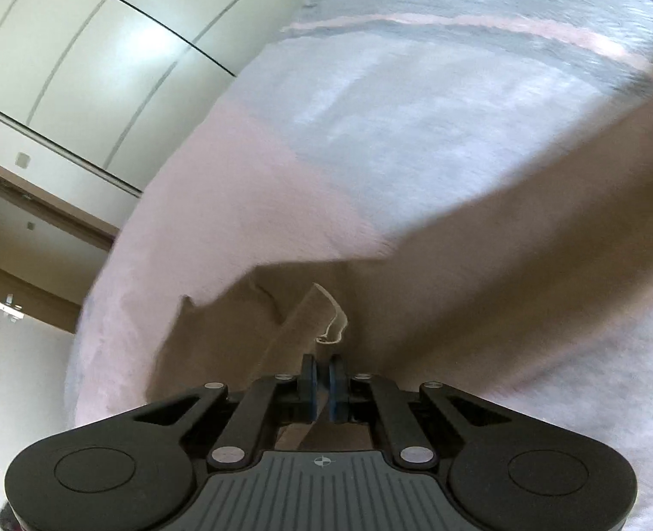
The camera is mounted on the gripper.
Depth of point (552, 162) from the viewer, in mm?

130 mm

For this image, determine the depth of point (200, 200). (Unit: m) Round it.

0.39 m

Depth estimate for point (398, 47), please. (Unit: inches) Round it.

10 in

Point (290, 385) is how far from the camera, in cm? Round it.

10 cm

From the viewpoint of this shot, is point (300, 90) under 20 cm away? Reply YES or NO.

NO

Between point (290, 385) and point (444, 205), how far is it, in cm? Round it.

13 cm

